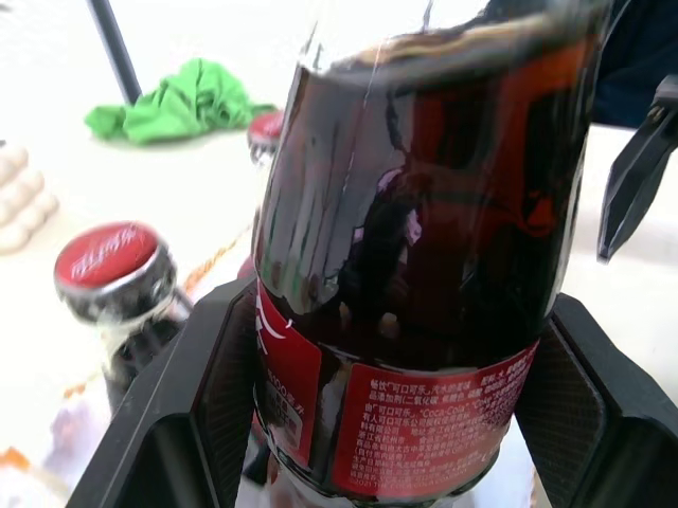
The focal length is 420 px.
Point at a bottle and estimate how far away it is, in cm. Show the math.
Position in the image: (415, 407)
Opposite edges: (259, 224), (562, 273)
Span in the image = √((562 − 259)² + (273 − 224)²) = 307 px
Physical span ≈ 4.7 cm
Depth = focal length × physical span / span in the image = 420 × 4.7 / 307 = 6.4 cm
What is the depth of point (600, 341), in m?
0.068
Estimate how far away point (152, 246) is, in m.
0.122
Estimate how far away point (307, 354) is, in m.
0.061
